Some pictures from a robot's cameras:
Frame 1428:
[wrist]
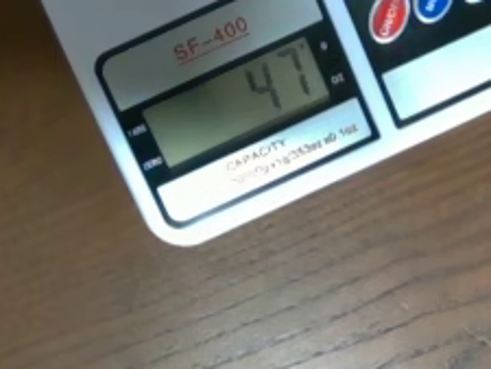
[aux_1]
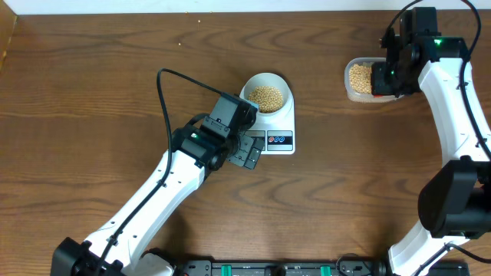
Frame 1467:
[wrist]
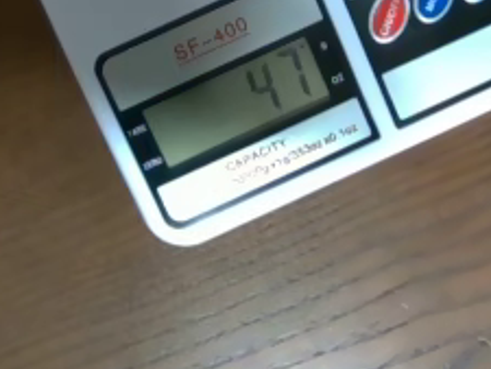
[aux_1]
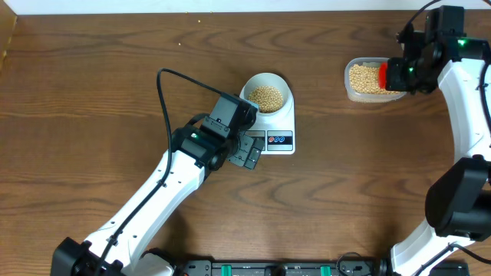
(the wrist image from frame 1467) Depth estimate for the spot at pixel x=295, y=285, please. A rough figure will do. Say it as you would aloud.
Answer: twenty-three centimetres
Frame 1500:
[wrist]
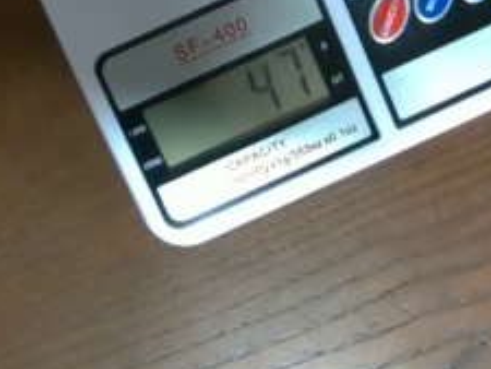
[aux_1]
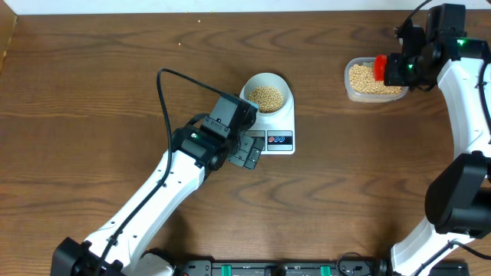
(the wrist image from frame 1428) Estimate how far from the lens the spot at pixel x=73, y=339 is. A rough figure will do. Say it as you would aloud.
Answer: twenty-two centimetres
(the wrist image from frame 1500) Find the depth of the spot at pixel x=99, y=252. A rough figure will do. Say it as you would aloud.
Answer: twenty-two centimetres
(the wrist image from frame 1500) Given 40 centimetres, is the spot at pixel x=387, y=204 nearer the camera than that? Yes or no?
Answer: yes
